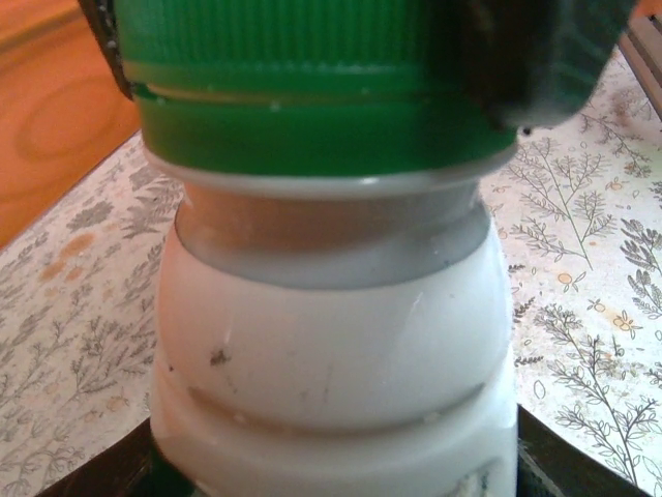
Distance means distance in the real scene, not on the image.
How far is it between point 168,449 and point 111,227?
467mm

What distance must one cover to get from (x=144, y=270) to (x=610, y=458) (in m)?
0.379

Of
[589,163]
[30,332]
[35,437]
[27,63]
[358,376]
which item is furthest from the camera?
[27,63]

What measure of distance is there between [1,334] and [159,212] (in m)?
0.188

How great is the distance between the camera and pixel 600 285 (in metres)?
0.251

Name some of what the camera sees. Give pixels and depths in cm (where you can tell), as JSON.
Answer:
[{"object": "white bottle", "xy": [331, 352], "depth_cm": 5.9}, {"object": "green cap", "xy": [310, 93]}]

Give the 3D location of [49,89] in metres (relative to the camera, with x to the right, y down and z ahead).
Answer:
(-0.424, -0.237, 0.599)

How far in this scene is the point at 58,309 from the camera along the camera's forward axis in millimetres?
380

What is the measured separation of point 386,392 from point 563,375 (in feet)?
0.669

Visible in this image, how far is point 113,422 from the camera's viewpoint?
0.269 metres

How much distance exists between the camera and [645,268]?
0.824 ft

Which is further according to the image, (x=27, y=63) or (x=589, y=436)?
(x=27, y=63)

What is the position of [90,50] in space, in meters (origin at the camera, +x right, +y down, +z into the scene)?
(-0.397, -0.324, 0.657)

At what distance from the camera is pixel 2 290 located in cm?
43.0

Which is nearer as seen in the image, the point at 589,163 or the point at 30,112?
the point at 589,163

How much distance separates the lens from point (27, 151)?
0.572m

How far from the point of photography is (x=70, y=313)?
0.370 meters

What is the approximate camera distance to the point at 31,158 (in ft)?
1.895
